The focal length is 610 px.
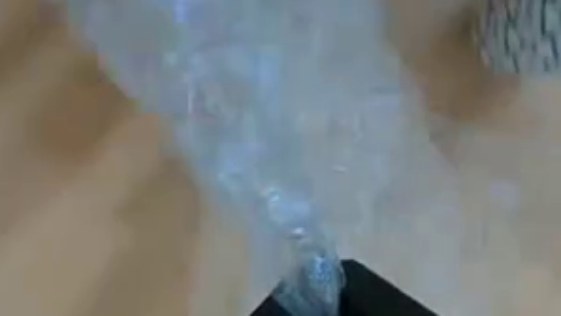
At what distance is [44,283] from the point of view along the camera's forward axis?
0.31 m

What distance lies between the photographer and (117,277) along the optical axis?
1.045 feet

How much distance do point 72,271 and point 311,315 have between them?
260 mm

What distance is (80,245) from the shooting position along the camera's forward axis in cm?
31.7

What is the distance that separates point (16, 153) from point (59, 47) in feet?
0.21

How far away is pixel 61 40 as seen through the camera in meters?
0.34

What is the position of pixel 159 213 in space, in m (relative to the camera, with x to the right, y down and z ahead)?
(-0.067, 0.031, 0.331)

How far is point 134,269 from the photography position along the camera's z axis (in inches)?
12.67

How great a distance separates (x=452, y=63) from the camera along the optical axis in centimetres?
40.3

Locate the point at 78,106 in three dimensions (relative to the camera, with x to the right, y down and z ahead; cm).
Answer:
(-11.2, -2.8, 33.1)

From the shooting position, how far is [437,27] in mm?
405

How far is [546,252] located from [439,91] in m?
0.12

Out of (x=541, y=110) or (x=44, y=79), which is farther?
(x=541, y=110)

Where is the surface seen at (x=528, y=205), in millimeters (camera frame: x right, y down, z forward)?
(158, 31, 398)

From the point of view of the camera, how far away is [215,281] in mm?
333

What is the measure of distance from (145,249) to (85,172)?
53 millimetres

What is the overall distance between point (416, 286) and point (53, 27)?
258mm

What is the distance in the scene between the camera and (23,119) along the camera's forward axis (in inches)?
12.67

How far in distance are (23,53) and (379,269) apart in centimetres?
23.6
